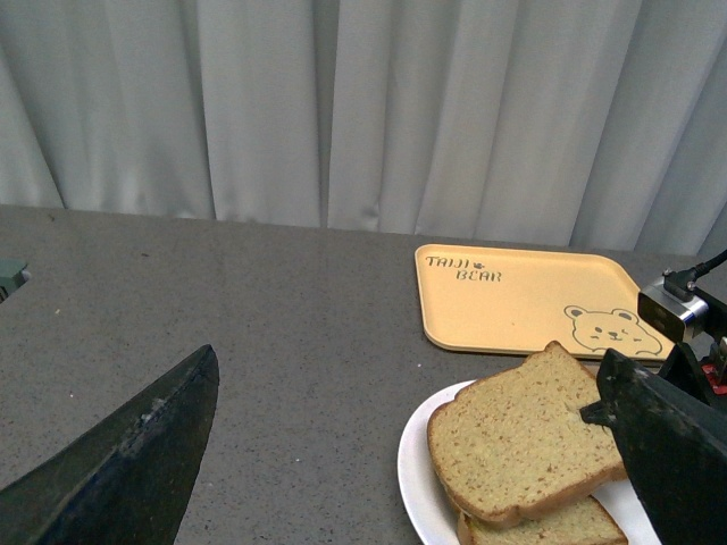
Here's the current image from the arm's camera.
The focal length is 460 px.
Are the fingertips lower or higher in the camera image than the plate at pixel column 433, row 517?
higher

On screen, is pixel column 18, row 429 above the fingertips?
nope

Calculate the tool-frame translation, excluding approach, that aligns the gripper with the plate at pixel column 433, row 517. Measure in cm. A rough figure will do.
4 centimetres right; 25 centimetres down

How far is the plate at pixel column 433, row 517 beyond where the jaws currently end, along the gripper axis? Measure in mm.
117 millimetres

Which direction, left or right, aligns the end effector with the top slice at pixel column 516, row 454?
right

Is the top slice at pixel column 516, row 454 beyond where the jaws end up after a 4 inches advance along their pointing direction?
yep

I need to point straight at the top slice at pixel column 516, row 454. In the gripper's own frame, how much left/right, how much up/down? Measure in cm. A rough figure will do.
10 centimetres right; 20 centimetres down

